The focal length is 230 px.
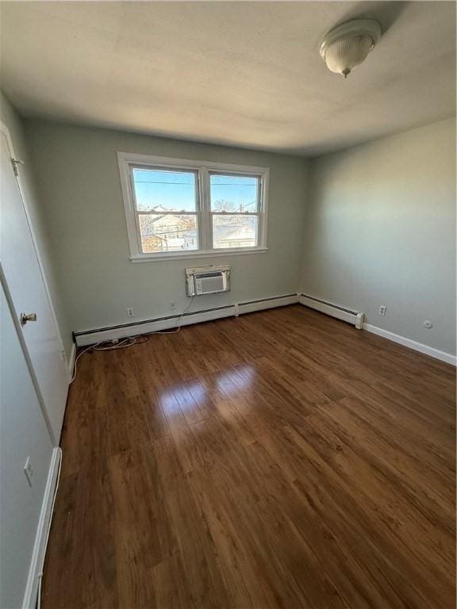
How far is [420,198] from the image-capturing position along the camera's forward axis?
8.52ft

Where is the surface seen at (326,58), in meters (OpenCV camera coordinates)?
(0.55, -1.39, 1.32)

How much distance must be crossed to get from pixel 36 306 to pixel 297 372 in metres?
2.31

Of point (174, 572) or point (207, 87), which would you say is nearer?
point (174, 572)

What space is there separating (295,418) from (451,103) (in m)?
2.92

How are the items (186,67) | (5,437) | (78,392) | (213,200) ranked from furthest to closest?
(213,200) > (78,392) > (186,67) > (5,437)

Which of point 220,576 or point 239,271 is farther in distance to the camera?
point 239,271

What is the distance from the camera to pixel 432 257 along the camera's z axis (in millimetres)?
2584

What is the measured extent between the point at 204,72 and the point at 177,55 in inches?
8.6

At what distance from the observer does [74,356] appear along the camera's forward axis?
2646 millimetres

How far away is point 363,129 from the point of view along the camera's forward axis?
8.41ft

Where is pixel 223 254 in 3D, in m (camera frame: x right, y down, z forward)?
(-0.08, -0.76, 3.55)

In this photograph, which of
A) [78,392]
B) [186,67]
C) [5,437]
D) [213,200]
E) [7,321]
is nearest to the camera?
[5,437]

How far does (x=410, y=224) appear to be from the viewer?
272 centimetres

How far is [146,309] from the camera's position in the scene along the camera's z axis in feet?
10.6

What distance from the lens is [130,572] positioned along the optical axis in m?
1.04

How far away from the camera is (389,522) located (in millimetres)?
1212

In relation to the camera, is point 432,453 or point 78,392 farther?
point 78,392

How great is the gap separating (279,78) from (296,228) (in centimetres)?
268

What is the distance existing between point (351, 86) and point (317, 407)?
2469 mm

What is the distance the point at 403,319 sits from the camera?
2.93 metres

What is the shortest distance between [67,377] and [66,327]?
24.9 inches

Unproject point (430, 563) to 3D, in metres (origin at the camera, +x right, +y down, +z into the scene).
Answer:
(0.92, 1.17, 1.06)
